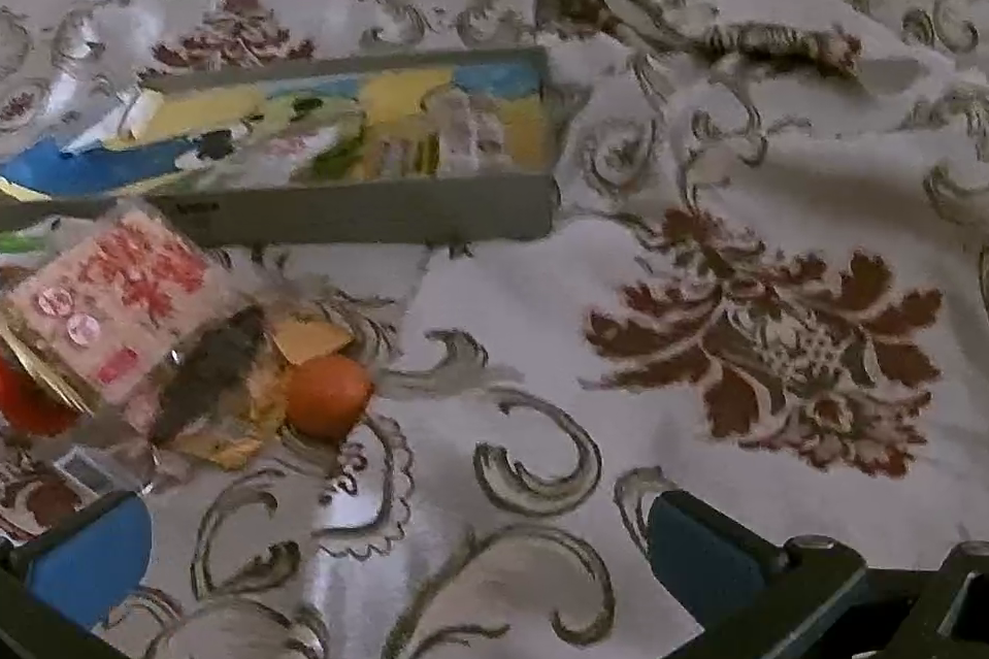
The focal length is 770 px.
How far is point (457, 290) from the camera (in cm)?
34.7
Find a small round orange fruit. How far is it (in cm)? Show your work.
Pixel: (329, 393)
Endpoints: (305, 436), (344, 357)
Size in the image = √((344 − 305)² + (436 − 357)²) = 88 px
Actual size ≈ 3.4 cm
Depth = focal length × actual size ÷ size in the image = 770 × 3.4 ÷ 88 = 29.8 cm
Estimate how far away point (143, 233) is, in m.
0.348
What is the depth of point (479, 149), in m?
0.401
